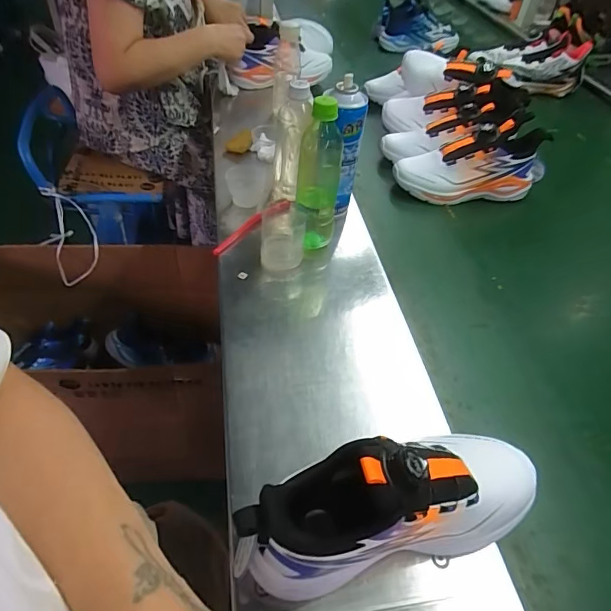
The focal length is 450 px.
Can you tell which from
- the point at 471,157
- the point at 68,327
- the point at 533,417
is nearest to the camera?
the point at 533,417

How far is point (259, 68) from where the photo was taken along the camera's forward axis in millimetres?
1011

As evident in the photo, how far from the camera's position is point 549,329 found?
619mm

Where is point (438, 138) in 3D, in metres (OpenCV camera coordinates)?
(0.246, -0.311, 0.833)

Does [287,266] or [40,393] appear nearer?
[40,393]

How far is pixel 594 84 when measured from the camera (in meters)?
1.206

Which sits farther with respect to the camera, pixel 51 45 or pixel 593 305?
pixel 51 45

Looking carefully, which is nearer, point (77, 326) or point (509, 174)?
point (509, 174)

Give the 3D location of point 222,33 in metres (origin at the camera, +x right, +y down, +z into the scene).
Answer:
(-0.173, -0.568, 0.917)

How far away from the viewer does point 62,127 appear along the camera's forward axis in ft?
4.596

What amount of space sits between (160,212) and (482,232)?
1151 millimetres

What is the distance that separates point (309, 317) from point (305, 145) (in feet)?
0.707

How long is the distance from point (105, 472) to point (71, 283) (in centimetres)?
81.6

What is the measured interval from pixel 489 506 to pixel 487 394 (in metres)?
0.195

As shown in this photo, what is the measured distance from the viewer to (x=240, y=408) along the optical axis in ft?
1.589

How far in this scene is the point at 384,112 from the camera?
37.20 inches

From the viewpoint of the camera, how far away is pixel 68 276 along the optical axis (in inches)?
39.83

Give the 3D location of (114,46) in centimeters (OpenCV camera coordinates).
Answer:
(-36.8, -49.9, 84.3)

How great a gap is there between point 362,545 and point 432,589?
0.376 ft

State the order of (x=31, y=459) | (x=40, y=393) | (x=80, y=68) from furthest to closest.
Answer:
(x=80, y=68)
(x=40, y=393)
(x=31, y=459)

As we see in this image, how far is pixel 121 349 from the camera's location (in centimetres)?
117.1

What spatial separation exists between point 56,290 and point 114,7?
636 mm

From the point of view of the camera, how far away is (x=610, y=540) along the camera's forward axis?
1.491ft
